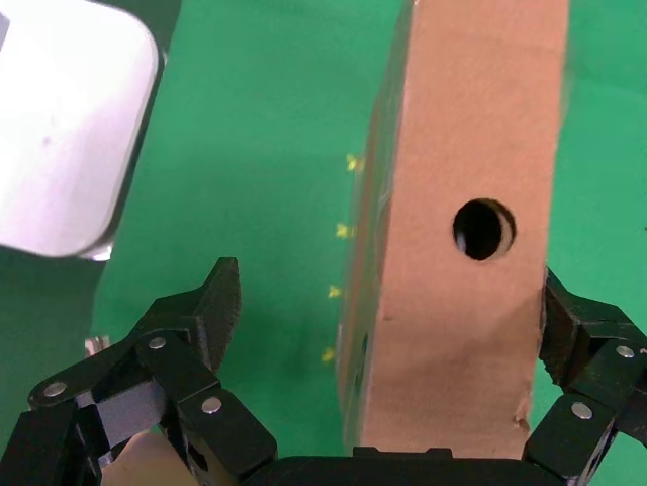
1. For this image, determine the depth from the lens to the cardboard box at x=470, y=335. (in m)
0.119
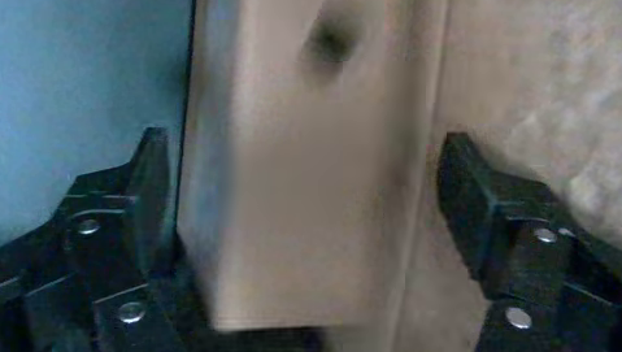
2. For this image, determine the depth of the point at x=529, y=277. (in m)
0.103
